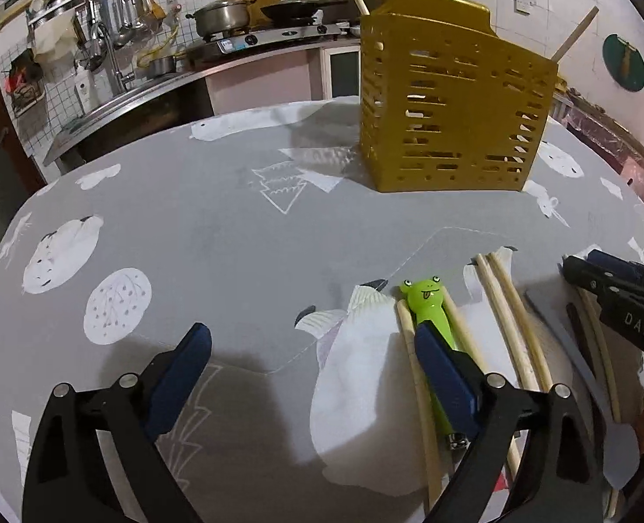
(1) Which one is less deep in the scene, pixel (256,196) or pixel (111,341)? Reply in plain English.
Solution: That's pixel (111,341).
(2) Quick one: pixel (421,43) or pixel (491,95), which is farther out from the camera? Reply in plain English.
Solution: Pixel (491,95) is further away.
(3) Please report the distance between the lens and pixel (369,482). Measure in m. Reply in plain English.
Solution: The depth is 0.083 metres.
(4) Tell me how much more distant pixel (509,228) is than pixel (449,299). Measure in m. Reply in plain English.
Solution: Something like 0.036 metres.
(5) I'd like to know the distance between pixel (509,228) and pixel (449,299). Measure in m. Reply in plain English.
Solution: Close to 0.093 metres.
